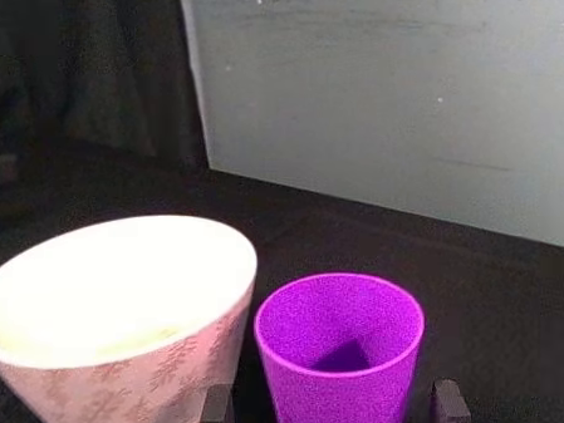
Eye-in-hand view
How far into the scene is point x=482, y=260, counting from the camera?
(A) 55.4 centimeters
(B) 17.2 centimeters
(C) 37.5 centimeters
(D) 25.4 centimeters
C
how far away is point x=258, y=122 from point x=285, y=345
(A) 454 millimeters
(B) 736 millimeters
B
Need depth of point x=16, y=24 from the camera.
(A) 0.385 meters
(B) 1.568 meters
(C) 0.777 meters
C
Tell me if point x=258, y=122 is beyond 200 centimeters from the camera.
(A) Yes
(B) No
B
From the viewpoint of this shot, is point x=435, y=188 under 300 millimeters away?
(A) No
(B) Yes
A
